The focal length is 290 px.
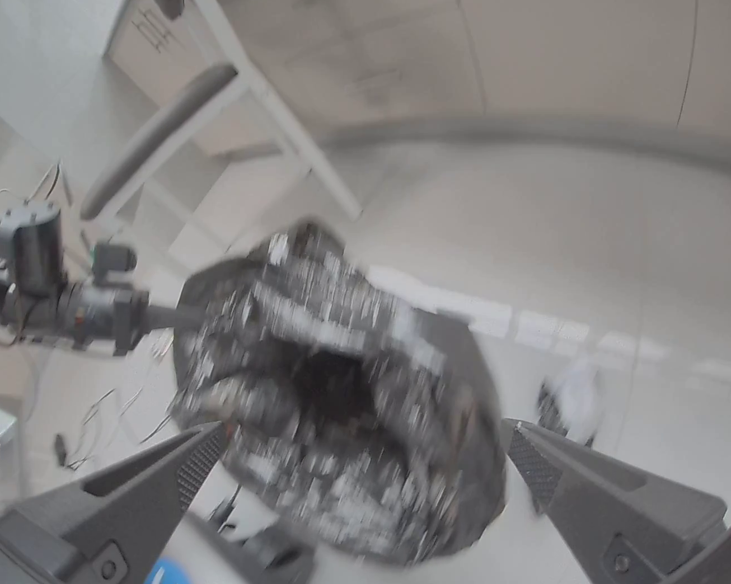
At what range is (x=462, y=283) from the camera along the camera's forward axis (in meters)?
0.504

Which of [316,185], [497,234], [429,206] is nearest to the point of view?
[497,234]

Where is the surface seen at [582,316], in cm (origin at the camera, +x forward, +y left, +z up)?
(38.9, -33.7, -4.0)

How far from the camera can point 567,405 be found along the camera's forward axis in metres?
0.299

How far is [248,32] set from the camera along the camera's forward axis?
519 millimetres

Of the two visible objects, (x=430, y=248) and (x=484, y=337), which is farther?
(x=430, y=248)

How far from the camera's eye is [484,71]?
435 mm

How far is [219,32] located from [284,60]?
1.012 feet

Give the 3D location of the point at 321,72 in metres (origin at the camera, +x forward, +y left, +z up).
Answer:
(0.584, 0.104, 0.525)

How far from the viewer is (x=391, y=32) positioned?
433 mm

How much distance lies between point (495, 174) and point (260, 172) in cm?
88.5

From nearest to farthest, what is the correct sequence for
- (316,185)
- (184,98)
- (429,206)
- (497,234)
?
(184,98), (497,234), (429,206), (316,185)

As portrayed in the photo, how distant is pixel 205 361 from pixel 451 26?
617 mm

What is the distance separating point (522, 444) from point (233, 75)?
559mm

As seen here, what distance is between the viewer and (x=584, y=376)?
29.5 centimetres

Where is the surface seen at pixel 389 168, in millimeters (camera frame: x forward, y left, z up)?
(730, -65, 327)

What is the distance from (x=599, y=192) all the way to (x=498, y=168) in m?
0.218

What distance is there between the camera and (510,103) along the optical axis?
470mm

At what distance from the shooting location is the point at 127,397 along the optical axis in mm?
805

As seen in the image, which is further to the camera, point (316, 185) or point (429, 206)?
point (316, 185)

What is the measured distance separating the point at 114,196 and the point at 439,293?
1.941 ft

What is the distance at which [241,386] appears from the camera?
23.2 centimetres

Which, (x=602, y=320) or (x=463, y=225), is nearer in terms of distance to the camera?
(x=602, y=320)
